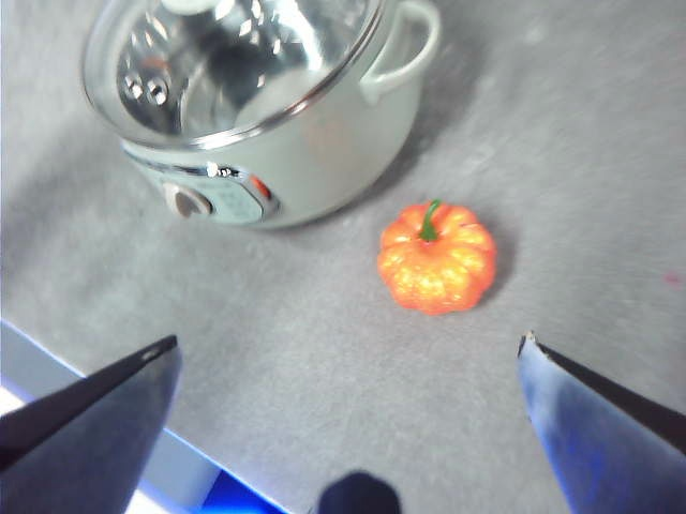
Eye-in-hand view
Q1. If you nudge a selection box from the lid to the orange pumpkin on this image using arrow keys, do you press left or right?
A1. Right

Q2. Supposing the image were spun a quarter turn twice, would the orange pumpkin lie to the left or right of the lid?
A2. Left

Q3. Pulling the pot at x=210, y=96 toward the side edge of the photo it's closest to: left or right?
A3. Left

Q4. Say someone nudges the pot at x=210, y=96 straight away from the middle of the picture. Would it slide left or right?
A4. Left

